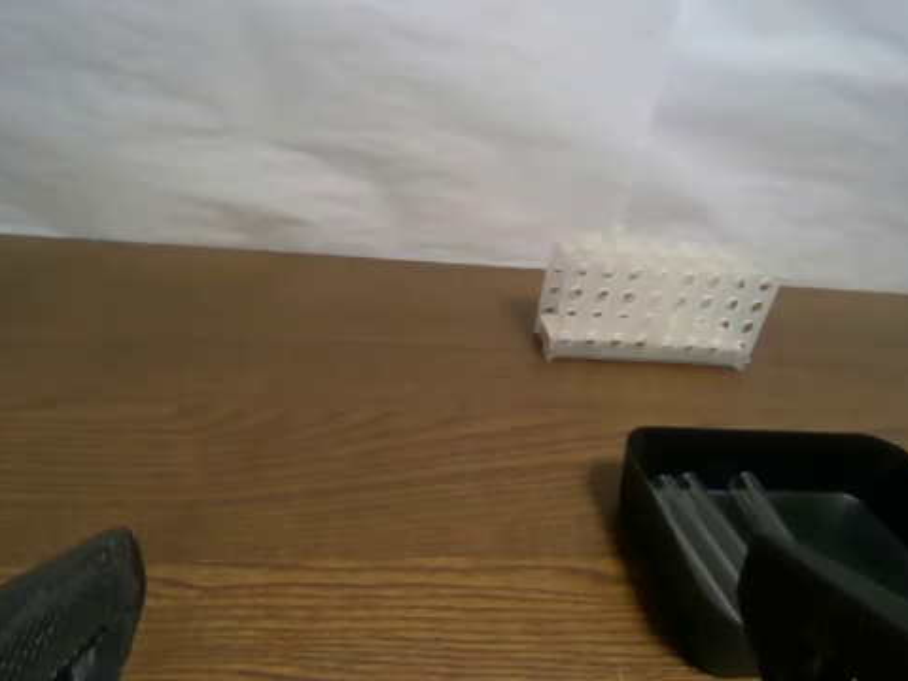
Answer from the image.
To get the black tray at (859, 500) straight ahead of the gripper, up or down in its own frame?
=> Shift down.
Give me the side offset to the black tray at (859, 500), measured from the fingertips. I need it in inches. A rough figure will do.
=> Best guess: 10 inches to the right.
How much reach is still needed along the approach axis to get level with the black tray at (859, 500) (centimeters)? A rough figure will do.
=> About 23 centimeters along the axis.
